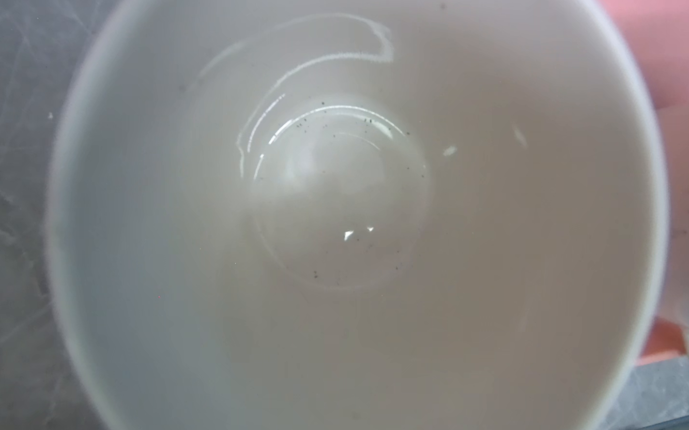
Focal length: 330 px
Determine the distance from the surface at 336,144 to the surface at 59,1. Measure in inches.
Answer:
4.5
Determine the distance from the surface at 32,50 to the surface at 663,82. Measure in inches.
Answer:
10.4
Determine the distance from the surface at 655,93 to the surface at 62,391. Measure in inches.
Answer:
10.7
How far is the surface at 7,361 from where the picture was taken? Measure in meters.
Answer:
0.129
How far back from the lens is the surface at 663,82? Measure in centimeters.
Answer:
14.0
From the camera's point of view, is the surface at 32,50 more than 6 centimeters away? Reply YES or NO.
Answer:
YES.
